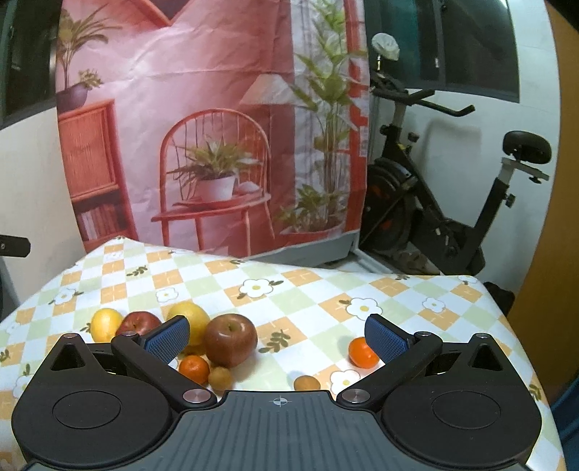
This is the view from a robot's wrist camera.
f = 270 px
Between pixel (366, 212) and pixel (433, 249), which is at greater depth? pixel (366, 212)
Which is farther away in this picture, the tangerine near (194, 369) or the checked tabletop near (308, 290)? checked tabletop
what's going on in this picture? a black two-fingered gripper is facing a table with a checked floral cloth and some round fruit on it, with an exercise bike and a pink printed backdrop of a chair and plants behind.
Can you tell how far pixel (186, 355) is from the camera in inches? 12.7
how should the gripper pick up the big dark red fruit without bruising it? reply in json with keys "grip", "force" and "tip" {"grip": "close both fingers around the widest part of the fruit", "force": "gentle, just enough to stop it slipping", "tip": "watch out for the other fruit right beside it and lift straight up"}
